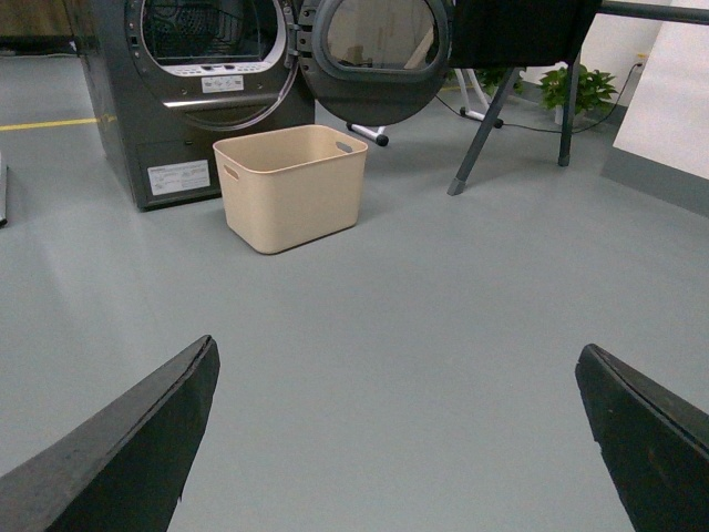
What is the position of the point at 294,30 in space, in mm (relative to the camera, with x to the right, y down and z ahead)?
(-176, -709, 1289)

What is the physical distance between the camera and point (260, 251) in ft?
3.889

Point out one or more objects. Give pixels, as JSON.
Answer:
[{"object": "hamper", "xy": [294, 183]}]

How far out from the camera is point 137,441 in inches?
2.74

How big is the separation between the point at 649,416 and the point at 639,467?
0.036 feet

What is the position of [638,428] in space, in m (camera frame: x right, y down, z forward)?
(0.053, 0.029, 0.081)

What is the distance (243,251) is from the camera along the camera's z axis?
1.199m

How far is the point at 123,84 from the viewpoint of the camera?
1125 mm

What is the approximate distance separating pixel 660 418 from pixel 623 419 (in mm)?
10

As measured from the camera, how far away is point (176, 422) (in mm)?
81

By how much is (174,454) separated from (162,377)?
0.048ft

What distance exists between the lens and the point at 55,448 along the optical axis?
0.210ft

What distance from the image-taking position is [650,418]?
3.06 inches

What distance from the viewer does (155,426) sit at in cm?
7.4
